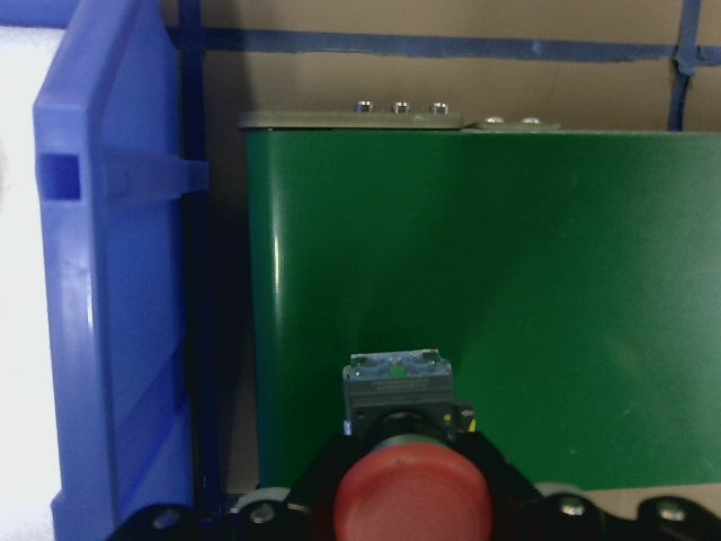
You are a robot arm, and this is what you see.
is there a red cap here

yes

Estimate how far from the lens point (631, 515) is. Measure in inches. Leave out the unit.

8.9

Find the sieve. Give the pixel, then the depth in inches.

not in this picture

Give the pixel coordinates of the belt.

(507, 259)

